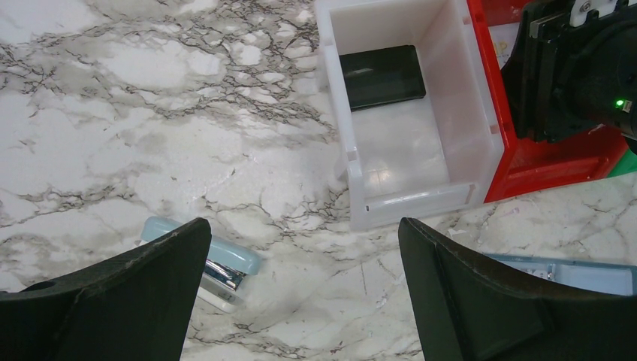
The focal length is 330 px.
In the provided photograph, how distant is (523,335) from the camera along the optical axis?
0.061 metres

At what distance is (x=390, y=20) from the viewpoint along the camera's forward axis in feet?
0.906

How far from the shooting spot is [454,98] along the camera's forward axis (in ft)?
0.924

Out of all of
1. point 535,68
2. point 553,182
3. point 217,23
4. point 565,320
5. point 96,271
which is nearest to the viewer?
point 565,320

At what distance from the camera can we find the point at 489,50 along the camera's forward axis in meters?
0.249

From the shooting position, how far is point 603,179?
329mm

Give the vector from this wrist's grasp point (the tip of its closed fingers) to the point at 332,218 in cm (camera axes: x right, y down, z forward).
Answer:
(1.7, 1.3, 15.9)

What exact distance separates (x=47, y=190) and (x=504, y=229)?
433mm

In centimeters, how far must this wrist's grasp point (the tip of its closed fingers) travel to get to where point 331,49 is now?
15.5

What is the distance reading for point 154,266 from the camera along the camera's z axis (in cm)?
9.7

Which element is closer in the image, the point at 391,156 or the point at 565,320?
the point at 565,320

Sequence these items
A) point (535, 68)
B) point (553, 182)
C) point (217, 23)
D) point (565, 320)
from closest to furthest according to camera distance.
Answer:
point (565, 320)
point (535, 68)
point (553, 182)
point (217, 23)

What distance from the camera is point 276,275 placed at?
0.983ft

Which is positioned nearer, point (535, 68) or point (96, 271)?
point (96, 271)

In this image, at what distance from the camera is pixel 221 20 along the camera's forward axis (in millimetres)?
323

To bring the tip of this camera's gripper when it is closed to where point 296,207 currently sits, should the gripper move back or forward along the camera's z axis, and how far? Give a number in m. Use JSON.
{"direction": "forward", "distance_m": 0.158}

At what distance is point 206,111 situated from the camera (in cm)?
31.2

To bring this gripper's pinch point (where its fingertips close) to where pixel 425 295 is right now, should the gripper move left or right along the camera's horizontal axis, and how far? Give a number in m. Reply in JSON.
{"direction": "right", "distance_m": 0.044}

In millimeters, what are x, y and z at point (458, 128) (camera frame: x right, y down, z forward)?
(120, -49, 283)

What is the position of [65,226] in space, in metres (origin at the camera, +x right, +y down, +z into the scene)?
(-0.233, 0.038, 0.293)

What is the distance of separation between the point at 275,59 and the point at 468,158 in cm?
20.4

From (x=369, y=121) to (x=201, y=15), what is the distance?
199 millimetres

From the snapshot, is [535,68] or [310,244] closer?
[535,68]

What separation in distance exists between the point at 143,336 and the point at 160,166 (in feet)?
0.796

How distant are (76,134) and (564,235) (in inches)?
18.98

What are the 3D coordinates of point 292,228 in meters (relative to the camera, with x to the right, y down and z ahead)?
(-0.027, 0.041, 0.305)

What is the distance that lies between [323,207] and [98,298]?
0.794 feet
